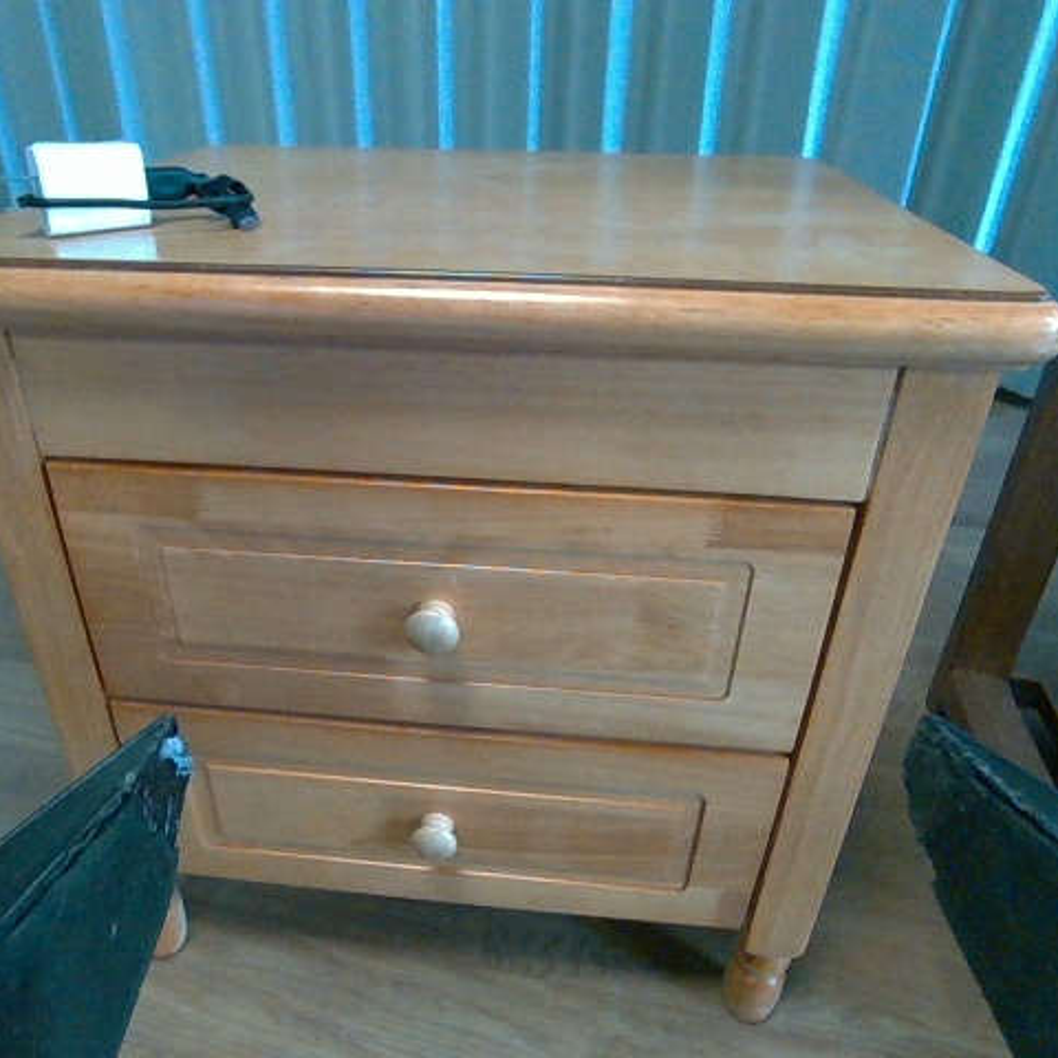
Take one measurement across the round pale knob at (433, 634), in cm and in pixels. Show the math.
Actual size ≈ 2.7 cm
Endpoints: (423, 603), (441, 655)
Size in pixels = √((441 − 423)² + (655 − 603)²) = 55 px
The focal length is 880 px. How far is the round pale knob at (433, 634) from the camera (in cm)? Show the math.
Depth = focal length × actual size / size in pixels = 880 × 2.7 / 55 = 43.2 cm
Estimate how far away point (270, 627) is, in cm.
44.2
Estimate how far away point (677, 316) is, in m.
0.325
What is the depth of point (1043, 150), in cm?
137.6
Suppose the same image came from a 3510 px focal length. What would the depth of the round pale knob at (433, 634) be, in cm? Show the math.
Depth = focal length × actual size / size in pixels = 3510 × 2.7 / 55 = 172.3 cm
